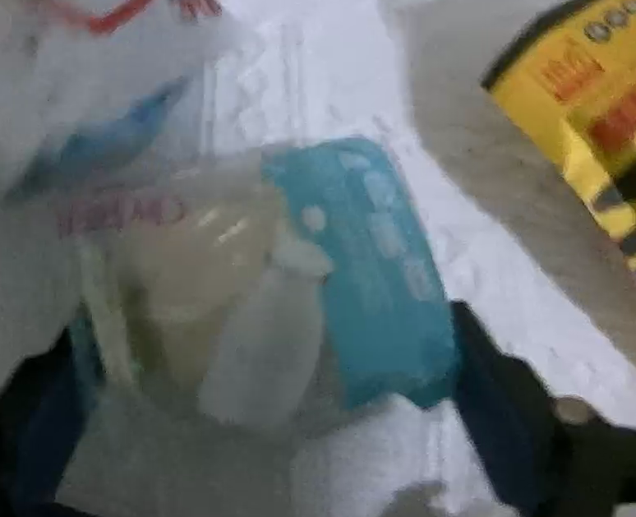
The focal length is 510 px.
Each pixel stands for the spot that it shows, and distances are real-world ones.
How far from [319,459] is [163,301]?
6.2cm

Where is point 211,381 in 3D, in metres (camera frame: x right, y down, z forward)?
(-0.020, 0.025, 0.095)

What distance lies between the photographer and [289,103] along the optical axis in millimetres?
159

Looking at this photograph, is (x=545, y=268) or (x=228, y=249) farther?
(x=545, y=268)

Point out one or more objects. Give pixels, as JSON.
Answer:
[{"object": "red ring", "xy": [132, 12]}]

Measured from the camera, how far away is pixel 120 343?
95mm

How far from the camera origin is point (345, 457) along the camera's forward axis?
127 millimetres

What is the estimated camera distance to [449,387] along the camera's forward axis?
0.10 m

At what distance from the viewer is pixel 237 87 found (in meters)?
0.16

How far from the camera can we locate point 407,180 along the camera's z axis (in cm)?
15.6

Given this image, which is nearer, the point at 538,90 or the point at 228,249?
the point at 228,249

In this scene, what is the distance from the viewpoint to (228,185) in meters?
0.10

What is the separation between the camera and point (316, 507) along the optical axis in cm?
12.2

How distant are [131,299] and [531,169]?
13.6cm

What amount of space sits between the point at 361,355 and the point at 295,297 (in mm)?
17

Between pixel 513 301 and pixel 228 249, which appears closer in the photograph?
pixel 228 249

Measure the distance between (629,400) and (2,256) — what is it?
0.669 ft

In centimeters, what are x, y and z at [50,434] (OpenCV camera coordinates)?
(-4.8, 3.4, 8.0)
